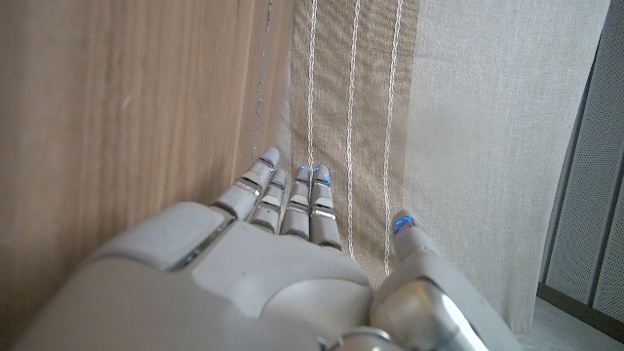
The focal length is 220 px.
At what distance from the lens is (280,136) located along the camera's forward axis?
0.567 metres

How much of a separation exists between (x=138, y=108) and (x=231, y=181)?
0.452 ft

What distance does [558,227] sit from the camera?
1.123 m

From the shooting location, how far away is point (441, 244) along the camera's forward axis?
0.636 m

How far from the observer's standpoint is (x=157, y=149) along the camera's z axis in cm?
10.5

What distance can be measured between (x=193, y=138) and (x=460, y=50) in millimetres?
684

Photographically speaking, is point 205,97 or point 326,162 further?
point 326,162

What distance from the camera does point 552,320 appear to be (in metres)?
0.987

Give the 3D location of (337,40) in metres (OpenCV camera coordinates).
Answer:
(0.055, -0.329, 0.545)

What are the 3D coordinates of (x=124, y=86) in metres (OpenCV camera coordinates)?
(-0.072, -0.034, 0.082)

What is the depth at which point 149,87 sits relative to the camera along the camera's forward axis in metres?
0.095

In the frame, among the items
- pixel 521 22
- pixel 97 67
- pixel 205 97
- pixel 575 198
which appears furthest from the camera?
pixel 575 198

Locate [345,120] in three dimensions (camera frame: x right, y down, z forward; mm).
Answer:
(79, -152, 572)

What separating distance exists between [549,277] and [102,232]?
1750 mm

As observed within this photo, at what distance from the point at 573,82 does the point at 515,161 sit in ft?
0.765

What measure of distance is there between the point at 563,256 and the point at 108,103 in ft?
5.599

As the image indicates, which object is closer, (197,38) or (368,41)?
(197,38)

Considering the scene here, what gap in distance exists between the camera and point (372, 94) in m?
0.566

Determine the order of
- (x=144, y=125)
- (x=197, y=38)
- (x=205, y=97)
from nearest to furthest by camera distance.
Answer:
1. (x=144, y=125)
2. (x=197, y=38)
3. (x=205, y=97)

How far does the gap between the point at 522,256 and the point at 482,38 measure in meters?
0.583

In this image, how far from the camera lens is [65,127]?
0.064 m

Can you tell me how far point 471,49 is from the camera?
0.563 meters

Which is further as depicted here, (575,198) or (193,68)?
(575,198)
